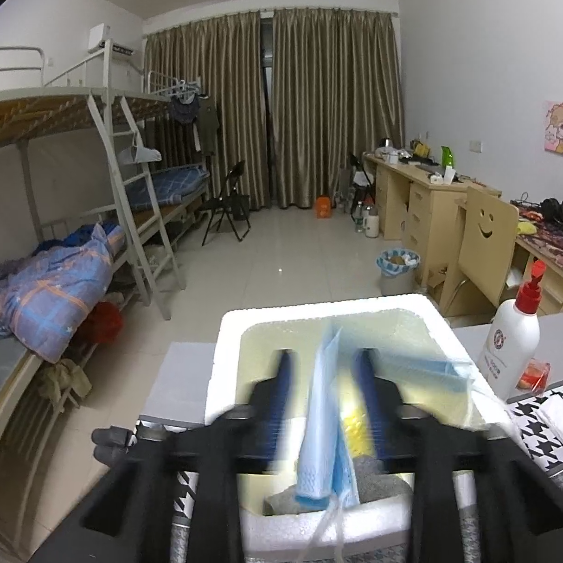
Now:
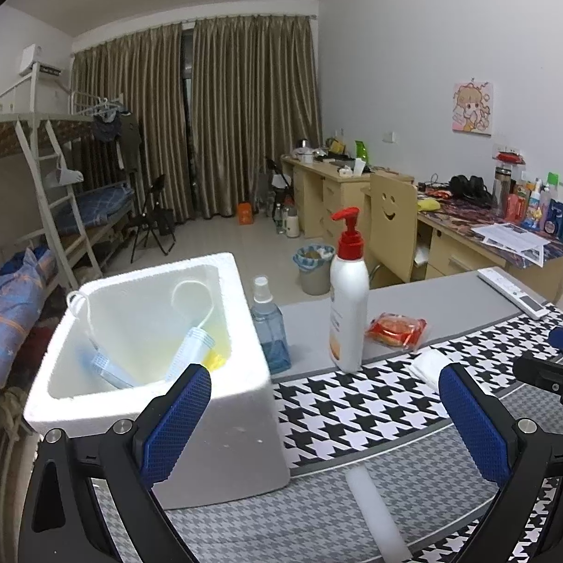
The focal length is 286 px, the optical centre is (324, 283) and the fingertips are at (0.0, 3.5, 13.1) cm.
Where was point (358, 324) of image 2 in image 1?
[517, 373]
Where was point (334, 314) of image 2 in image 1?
[494, 360]
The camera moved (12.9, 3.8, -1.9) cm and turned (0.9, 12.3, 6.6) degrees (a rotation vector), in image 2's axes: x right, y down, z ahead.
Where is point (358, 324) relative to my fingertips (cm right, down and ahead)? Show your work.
Match in image 1: (517, 373)
Lens distortion: too large to triangulate
Depth by eye: about 31.1 cm
Right of the camera: about 3.8 cm
Down from the camera: about 4.6 cm
Offset = (right, down, depth) - fingertips = (3.8, 4.6, 31.1) - (0.0, 3.5, 13.1) = (3.8, 1.1, 18.0) cm
Between the fingers? no
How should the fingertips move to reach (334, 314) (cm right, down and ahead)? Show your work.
Match in image 1: (494, 360)
Lens distortion: too large to triangulate
Depth by eye: about 32.6 cm
Right of the camera = (x - centre x) * depth / focal length = (334 - 324) * 32.6 / 286 = 1.1 cm
Down from the camera = (y - centre y) * depth / focal length = (314 - 283) * 32.6 / 286 = 3.5 cm
Offset = (right, down, depth) - fingertips = (1.1, 3.5, 32.6) - (0.0, 3.5, 13.1) = (1.1, 0.0, 19.5) cm
Between the fingers? no
